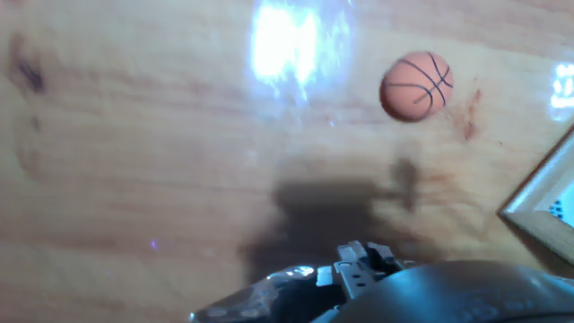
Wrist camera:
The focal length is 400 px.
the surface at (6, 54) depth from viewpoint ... 31.1cm
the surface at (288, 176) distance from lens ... 34.3cm
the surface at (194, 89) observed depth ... 32.8cm
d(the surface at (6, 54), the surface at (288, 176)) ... 23.8cm
